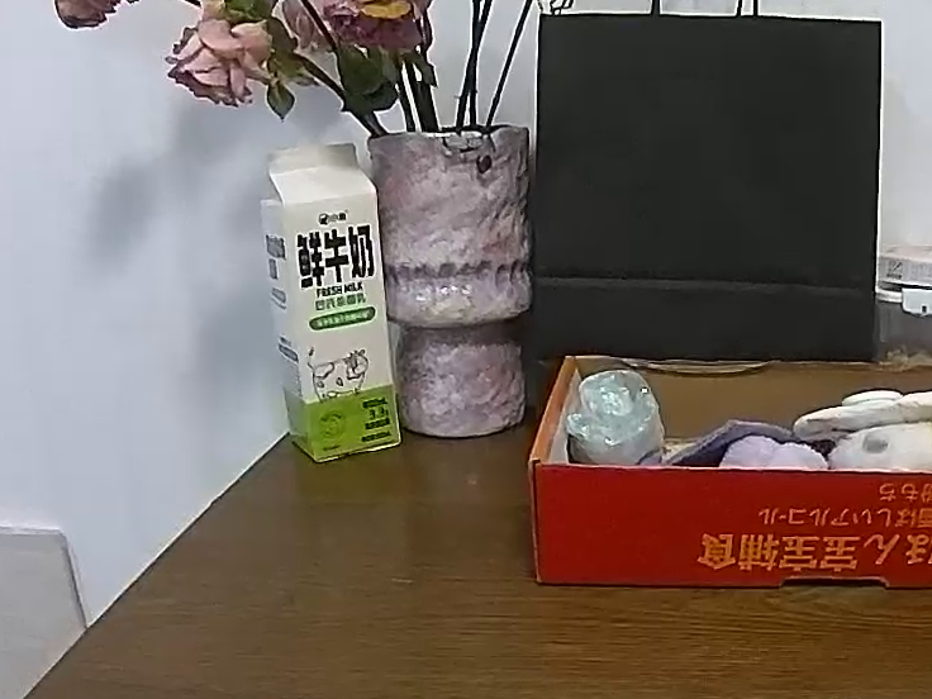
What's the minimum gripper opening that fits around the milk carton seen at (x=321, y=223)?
Approx. 8.5 cm.
